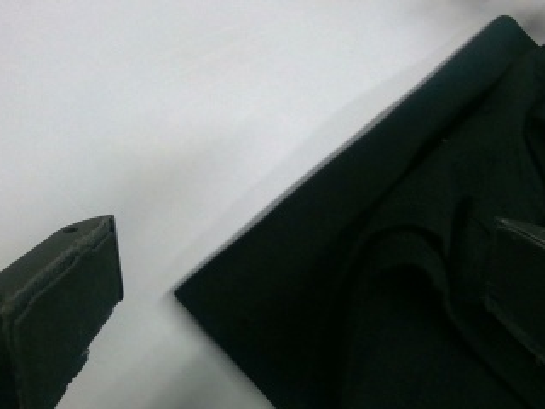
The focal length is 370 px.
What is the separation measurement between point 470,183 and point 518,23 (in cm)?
28.3

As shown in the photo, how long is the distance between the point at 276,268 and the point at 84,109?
0.388ft

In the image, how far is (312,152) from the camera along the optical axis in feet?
0.652

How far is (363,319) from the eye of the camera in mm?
154

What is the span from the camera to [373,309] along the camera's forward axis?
0.516ft

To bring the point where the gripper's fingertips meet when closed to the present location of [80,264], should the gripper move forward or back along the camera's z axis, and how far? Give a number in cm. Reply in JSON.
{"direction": "back", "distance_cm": 3.9}

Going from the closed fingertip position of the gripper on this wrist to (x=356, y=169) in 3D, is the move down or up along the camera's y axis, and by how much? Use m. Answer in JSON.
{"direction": "up", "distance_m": 0.025}

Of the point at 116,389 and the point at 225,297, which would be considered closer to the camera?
the point at 116,389

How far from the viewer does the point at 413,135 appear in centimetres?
19.6

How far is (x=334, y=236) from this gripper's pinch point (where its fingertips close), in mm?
59

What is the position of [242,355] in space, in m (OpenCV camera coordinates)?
(-0.011, 0.055, 0.135)

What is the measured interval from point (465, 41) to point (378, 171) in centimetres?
20.5

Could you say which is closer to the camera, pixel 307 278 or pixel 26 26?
pixel 307 278

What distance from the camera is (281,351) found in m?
0.139

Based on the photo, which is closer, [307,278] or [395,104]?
[307,278]

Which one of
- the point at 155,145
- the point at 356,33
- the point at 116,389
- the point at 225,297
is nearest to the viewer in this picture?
the point at 116,389

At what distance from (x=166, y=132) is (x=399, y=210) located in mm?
114

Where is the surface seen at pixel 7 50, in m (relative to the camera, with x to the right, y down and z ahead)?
(-0.132, -0.077, 0.181)

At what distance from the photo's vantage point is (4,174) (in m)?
0.148

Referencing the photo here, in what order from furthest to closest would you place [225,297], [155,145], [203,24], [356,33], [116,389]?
[356,33], [203,24], [155,145], [225,297], [116,389]

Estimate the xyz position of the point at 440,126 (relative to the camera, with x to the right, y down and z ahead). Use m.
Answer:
(0.091, -0.042, 0.201)

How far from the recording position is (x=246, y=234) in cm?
15.8

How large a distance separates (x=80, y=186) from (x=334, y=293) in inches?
4.53

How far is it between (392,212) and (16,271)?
0.125m

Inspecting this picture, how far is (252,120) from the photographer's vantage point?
7.86 inches

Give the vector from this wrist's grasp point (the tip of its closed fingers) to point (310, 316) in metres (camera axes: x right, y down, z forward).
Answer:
(0.007, 0.037, 0.034)

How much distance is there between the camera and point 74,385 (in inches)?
4.66
